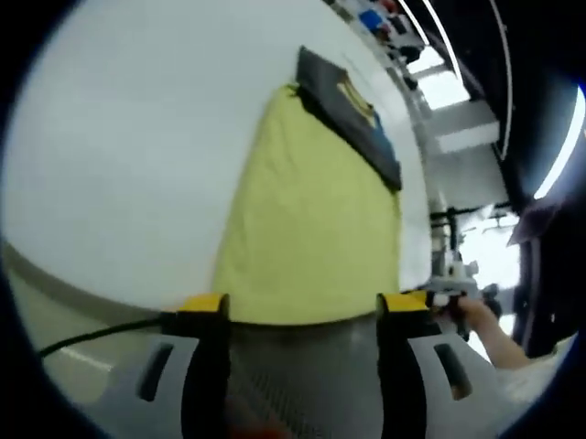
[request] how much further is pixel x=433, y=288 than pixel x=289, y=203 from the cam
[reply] by 142 millimeters
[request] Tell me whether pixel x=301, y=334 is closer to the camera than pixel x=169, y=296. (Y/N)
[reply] N
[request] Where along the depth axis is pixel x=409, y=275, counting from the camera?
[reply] Depth: 445 millimeters.
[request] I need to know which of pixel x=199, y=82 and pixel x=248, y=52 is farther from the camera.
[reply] Pixel x=248, y=52 lies farther out.
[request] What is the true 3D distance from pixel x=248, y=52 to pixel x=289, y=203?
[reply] The distance is about 193 millimeters.
